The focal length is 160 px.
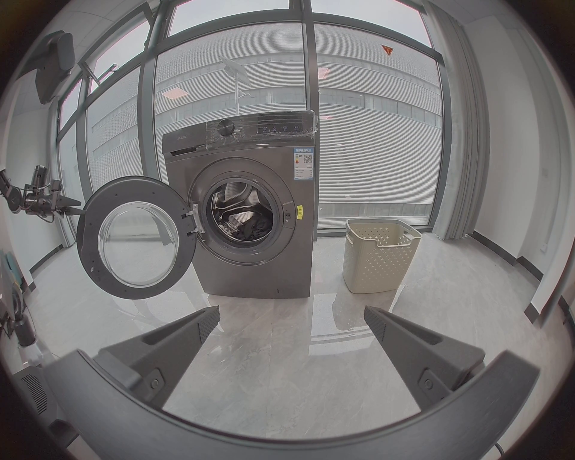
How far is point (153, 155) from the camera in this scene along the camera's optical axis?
108.2cm

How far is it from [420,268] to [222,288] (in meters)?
1.327

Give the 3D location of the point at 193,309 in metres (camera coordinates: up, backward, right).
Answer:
(-0.424, -0.698, -0.504)

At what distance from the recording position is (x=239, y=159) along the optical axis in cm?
50.3

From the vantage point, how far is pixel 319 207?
1340 millimetres

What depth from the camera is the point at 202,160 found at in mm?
497

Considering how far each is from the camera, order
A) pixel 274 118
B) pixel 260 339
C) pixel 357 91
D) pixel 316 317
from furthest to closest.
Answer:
pixel 357 91
pixel 316 317
pixel 260 339
pixel 274 118

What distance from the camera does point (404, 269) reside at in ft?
2.301

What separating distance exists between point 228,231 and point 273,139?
44.2cm

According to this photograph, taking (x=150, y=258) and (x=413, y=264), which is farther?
(x=413, y=264)

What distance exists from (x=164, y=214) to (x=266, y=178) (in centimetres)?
39.3

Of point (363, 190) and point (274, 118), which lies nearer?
point (274, 118)

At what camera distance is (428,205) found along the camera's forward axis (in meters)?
1.369

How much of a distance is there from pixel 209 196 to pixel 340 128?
1088 mm

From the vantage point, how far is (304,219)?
1.930 feet

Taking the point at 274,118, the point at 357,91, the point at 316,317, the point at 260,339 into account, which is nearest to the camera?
the point at 274,118

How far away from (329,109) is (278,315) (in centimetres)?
139.9

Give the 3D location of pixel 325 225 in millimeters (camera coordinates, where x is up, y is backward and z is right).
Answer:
(35, -1431, 348)

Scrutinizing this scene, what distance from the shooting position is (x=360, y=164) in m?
1.180

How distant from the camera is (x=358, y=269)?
71.5 cm

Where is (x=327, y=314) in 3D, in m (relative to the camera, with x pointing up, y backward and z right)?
(-0.409, -0.681, 0.191)

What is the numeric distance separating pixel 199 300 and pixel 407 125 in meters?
2.063

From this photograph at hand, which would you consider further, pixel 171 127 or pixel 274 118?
pixel 171 127
